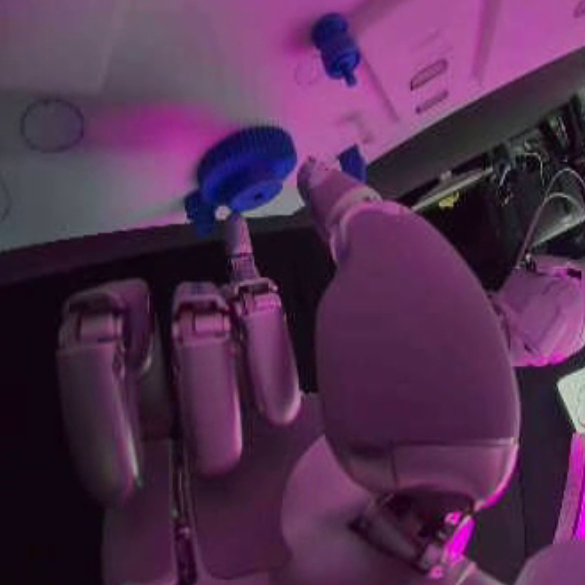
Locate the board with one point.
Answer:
(116, 31)

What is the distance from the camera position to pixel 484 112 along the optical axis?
184 millimetres

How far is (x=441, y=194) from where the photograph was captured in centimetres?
128.3

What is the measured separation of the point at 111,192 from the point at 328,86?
0.12m

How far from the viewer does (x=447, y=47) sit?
7.4cm

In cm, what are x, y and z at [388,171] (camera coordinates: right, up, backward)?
(13.4, 13.4, -29.9)

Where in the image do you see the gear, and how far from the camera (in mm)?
(248, 169), 120 mm

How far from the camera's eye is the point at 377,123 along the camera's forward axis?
0.15 metres

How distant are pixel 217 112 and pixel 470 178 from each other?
1.55m

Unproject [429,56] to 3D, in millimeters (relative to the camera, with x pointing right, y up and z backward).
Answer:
(65, 89, -79)

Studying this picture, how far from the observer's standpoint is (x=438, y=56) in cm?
8.0

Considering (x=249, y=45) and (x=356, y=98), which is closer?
(x=249, y=45)

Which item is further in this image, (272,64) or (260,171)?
(260,171)

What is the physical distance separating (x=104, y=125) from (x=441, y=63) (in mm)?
157

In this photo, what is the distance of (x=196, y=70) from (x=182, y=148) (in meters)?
0.04

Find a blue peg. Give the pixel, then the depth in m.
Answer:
(335, 45), 0.063 m

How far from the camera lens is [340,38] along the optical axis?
6.2 cm

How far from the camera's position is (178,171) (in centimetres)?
11.4

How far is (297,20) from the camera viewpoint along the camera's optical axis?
58 mm

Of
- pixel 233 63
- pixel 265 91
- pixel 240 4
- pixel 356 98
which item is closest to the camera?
pixel 240 4
